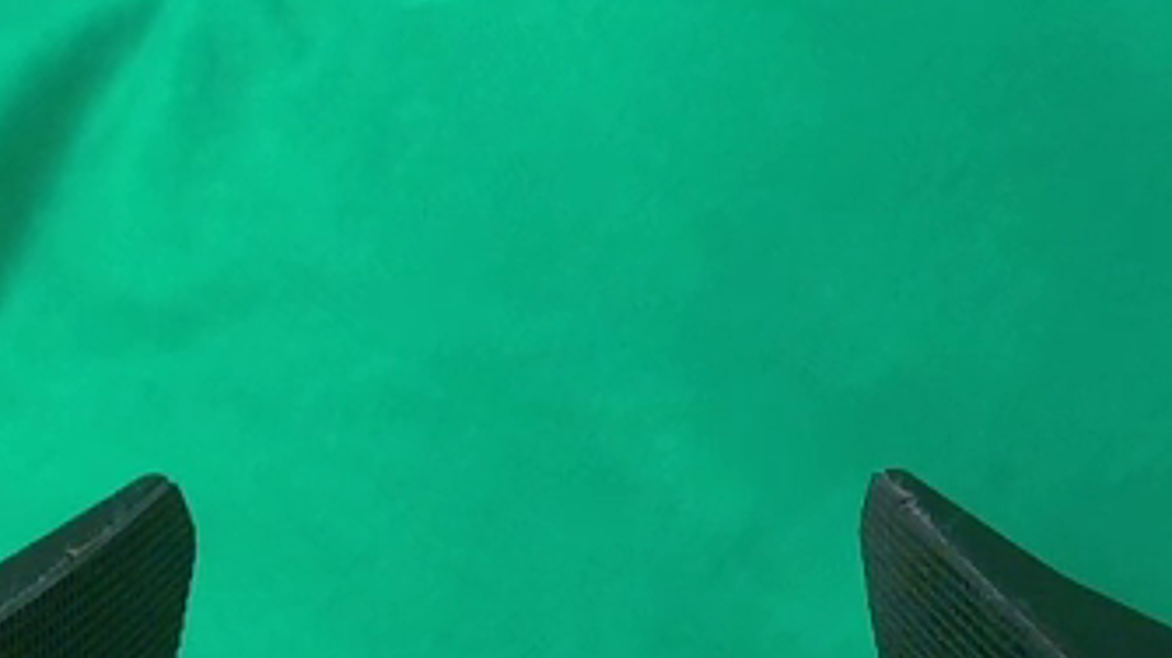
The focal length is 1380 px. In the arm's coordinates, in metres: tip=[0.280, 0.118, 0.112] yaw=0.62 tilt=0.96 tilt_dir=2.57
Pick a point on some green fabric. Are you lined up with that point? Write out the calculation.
Green fabric: at (512, 36)
Going straight down, the gripper lands at: (805, 433)
Offset right in the picture ≈ -0.057 m
Offset up in the picture ≈ 0.074 m
Picture right, in the arm's axes = (cos(yaw), sin(yaw)) = (cos(0.62), sin(0.62)) = (0.814, 0.581)
Picture up, in the arm's axes = (-sin(yaw), cos(yaw)) = (-0.581, 0.814)
Move = offset right × picture right + offset up × picture up = -0.057 × (0.814, 0.581) + 0.074 × (-0.581, 0.814) = (-0.089, 0.027) m
Goal = tip + move = (0.280, 0.118) + (-0.089, 0.027) = (0.191, 0.145) m
Distance to move = √((-0.089)² + 0.027²) = 0.093 m
Lined up (within 0.02 m)? 0.093 ≥ 0.02, so no
